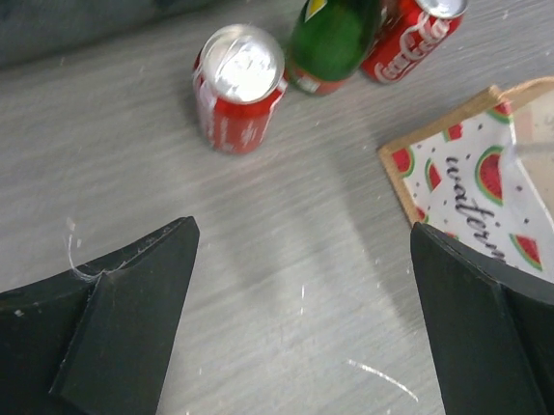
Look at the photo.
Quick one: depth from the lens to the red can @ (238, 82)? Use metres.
About 0.246 m from the camera.
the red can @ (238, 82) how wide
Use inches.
It's about 2.5 in across.
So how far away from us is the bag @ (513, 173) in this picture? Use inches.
9.9 in, roughly.
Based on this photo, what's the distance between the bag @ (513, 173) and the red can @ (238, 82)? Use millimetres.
Approximately 192 mm.
